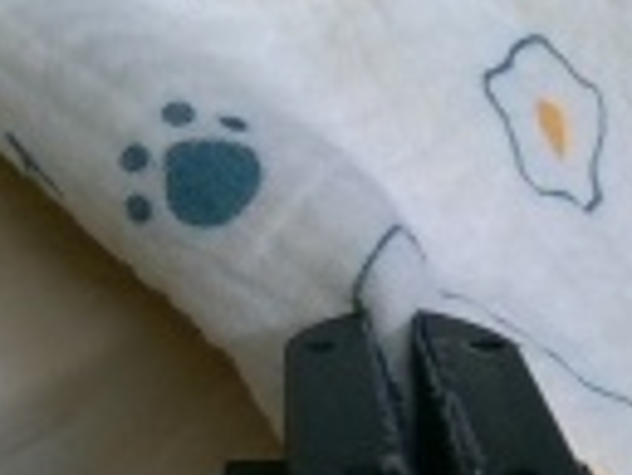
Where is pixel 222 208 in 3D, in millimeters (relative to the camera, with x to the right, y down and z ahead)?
(-10, -3, 111)

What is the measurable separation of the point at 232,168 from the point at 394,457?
0.043 meters

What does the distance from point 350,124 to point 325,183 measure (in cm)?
4.7

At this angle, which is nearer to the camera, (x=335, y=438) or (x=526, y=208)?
(x=335, y=438)

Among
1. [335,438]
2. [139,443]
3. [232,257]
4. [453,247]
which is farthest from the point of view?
[453,247]

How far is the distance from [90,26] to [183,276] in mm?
31

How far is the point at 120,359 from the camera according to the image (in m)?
0.138

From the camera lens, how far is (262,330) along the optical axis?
0.111 meters

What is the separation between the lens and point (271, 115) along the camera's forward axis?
0.397 ft

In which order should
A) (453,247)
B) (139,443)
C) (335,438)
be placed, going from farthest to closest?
1. (453,247)
2. (139,443)
3. (335,438)

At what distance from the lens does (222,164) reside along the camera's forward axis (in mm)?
112

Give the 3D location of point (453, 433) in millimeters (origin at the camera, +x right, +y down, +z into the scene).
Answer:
(11, 15, 83)

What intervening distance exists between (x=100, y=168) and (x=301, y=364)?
3.3 cm

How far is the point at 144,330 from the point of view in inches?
5.58

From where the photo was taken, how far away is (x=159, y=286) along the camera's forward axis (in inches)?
4.58

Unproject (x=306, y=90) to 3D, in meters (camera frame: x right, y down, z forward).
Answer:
(-0.002, -0.021, 0.157)

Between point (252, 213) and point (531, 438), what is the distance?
0.135 feet

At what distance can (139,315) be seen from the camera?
0.143m

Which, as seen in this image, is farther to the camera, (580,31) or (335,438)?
(580,31)

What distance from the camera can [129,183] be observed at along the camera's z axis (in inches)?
4.38

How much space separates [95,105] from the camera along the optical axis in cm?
11.4

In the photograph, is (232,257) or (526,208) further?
(526,208)

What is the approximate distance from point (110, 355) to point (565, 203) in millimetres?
79
